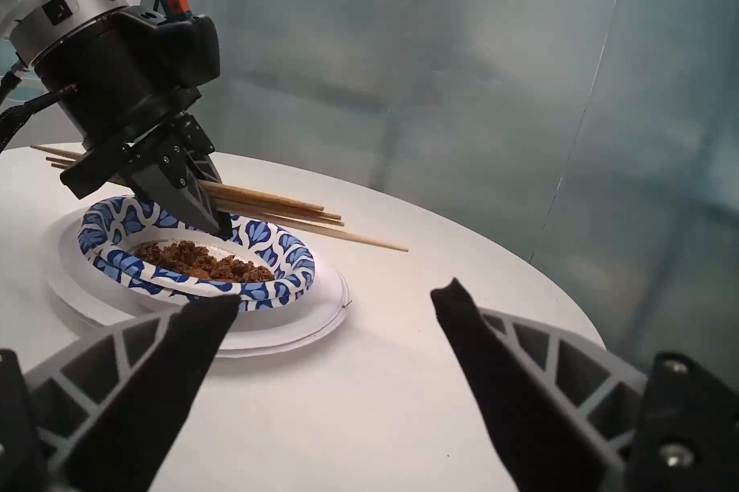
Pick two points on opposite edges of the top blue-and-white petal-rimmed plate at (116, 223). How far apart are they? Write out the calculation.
Physical size ≈ 16.5 cm
Opposite edges: (77, 235), (313, 279)
Apparent size = √((313 − 77)² + (279 − 235)²) = 240 px
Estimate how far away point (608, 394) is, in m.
0.065
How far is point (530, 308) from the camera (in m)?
0.492
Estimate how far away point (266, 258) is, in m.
0.365
